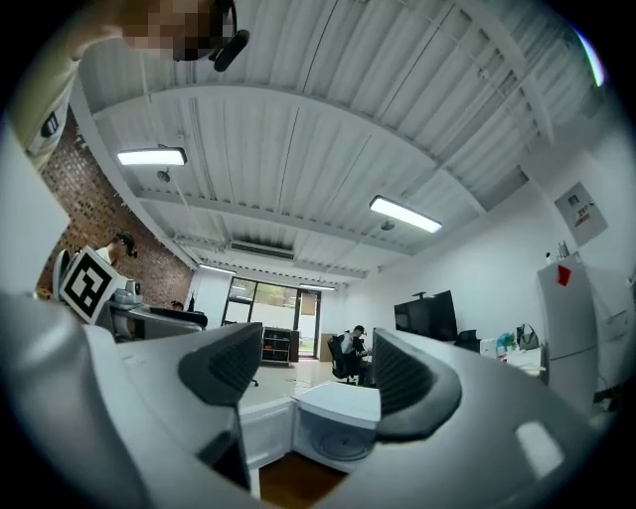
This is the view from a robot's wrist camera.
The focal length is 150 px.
viewer distance to the point at (388,348) = 64 mm.
camera-to-point at (399,371) distance = 54 mm.
the point at (397,354) camera depth = 58 mm.
the point at (399,358) depth = 56 mm.
